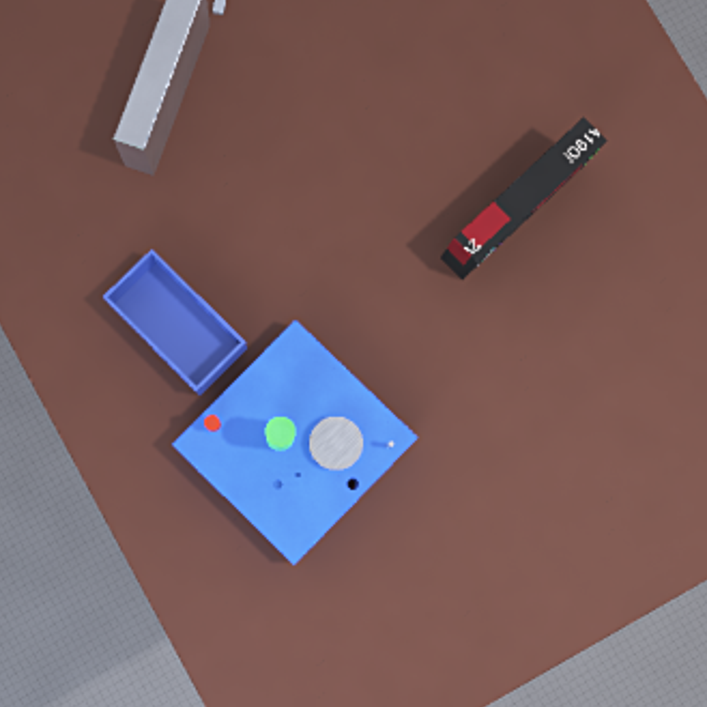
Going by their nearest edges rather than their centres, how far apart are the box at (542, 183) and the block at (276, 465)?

14.8 cm

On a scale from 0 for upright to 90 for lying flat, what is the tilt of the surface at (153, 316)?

90°

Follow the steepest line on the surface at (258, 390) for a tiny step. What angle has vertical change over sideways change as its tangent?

0°

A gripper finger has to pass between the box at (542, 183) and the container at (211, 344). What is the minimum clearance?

21.0 cm

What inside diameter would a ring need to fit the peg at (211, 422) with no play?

1.4 cm

